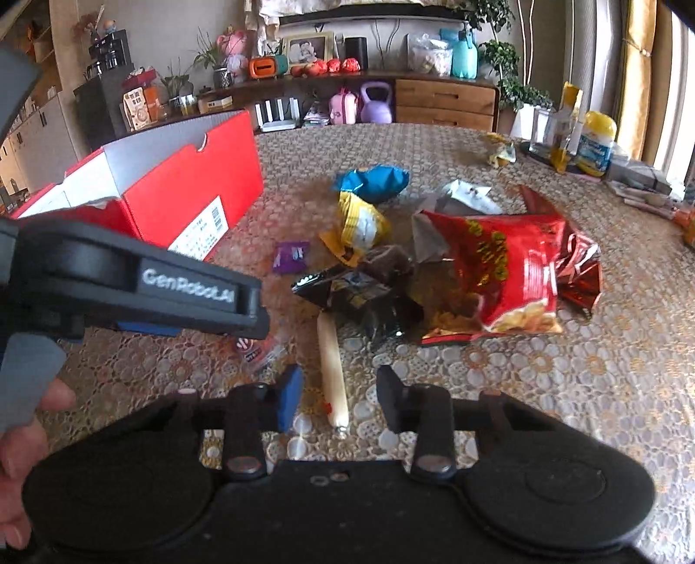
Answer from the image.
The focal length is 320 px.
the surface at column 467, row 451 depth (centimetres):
15
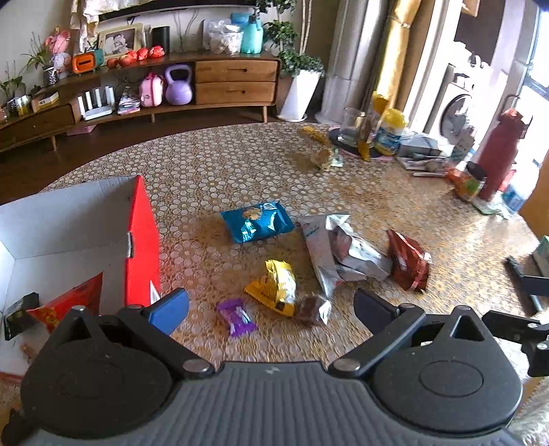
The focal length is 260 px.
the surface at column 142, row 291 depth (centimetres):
20
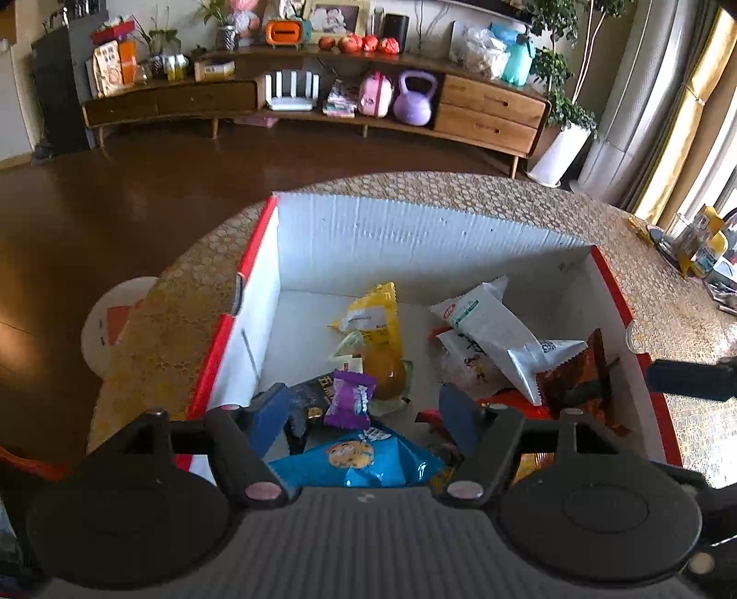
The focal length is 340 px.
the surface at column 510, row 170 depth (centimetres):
158
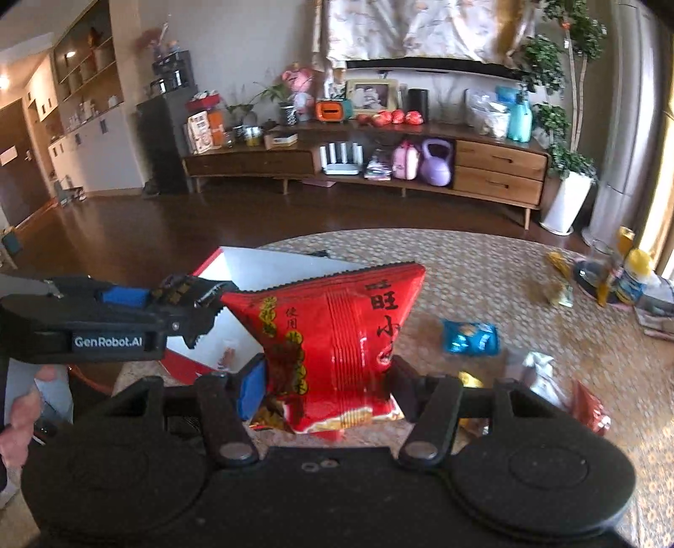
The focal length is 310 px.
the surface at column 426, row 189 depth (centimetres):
164
